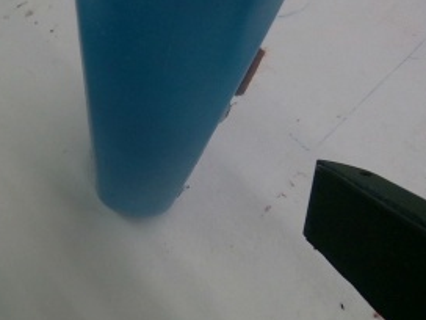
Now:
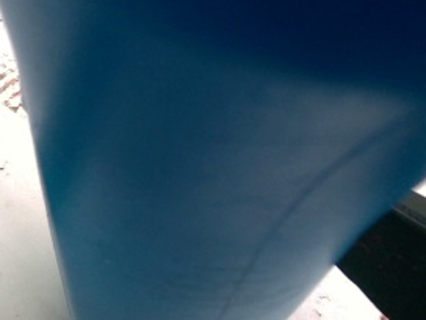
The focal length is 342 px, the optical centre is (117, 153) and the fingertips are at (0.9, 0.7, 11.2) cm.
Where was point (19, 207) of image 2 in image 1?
[63, 65]
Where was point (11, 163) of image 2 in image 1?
[60, 28]
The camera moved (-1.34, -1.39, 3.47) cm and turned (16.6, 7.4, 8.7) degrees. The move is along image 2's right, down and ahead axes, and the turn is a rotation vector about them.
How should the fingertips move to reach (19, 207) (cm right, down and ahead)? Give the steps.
Match in image 1: (63, 65)
Lens distortion: small
With the camera's turn undone = (63, 65) rotated by (-16.6, -7.4, -8.7) degrees = (13, 177)
Parallax in y = 177 - 207 = -30 px
Pixels from centre = 177 - 153 = 24 px
Depth = (focal length * move down - pixels from centre * move ahead) / parallax = (342 * (-1.39) - 24 * 3.47) / (-30) = (-475.38 - 83.28) / (-30) = -558.66 / (-30) = 18.6 cm
Right of the camera = (x - centre x) * depth / focal length = (19 - 117) * 18.6 / 342 = -5.3 cm
Down from the camera = (y - centre y) * depth / focal length = (207 - 153) * 18.6 / 342 = 2.9 cm
From the fingertips = (right, down, depth) - fingertips = (-5.3, 2.9, 18.6) - (0.9, 0.7, 11.2) = (-6.2, 2.2, 7.4) cm
Between the fingers? no
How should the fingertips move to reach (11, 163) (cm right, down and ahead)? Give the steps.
Match in image 1: (60, 28)
Lens distortion: small, but there's too little parallax to triangulate reliably
Depth by eye: about 20.1 cm
Right of the camera = (x - centre x) * depth / focal length = (11 - 117) * 20.1 / 342 = -6.2 cm
Down from the camera = (y - centre y) * depth / focal length = (163 - 153) * 20.1 / 342 = 0.6 cm
From the fingertips = (right, down, depth) - fingertips = (-6.2, 0.6, 20.1) - (0.9, 0.7, 11.2) = (-7.1, -0.1, 8.9) cm
Between the fingers? no
